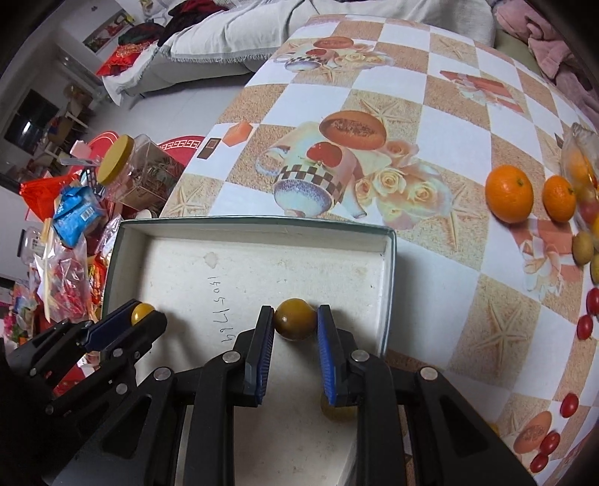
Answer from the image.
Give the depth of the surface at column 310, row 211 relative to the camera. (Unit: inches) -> About 6.0 in.
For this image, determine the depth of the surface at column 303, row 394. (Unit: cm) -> Approximately 12.1 cm.
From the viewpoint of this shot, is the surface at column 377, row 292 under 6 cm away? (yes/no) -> No
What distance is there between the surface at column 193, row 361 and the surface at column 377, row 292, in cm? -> Somewhere around 13.5 cm.
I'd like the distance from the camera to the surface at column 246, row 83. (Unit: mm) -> Close to 1054 mm.
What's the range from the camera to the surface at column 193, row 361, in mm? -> Approximately 144 mm.
